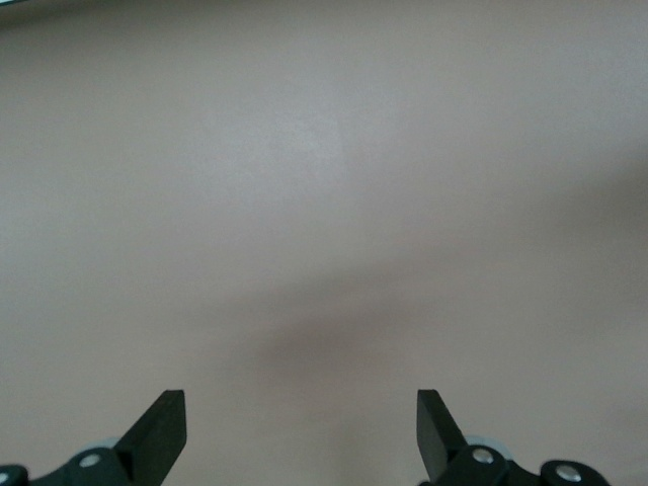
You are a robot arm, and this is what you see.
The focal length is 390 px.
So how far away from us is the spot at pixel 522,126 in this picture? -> 58.9 cm
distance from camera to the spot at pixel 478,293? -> 62.0 cm
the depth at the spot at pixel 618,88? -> 58.7 cm
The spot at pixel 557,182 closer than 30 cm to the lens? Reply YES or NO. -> NO
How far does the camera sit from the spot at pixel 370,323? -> 62.1 cm
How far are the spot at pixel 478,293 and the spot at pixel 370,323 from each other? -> 17.8 cm
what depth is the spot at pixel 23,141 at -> 56.7 cm
